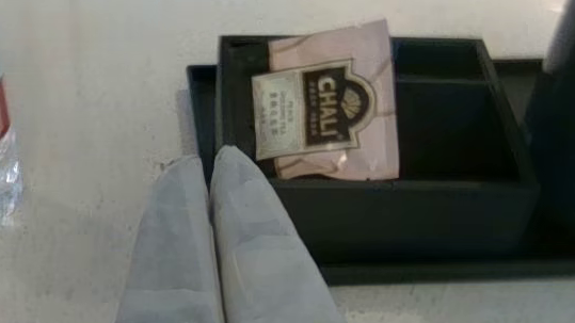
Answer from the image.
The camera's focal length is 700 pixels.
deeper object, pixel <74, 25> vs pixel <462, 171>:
Pixel <74, 25>.
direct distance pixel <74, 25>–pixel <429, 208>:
0.419 metres.
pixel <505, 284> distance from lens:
0.420 metres.
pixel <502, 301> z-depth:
0.409 metres.
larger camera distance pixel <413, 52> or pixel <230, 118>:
Pixel <413, 52>.
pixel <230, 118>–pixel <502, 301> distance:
0.180 metres.
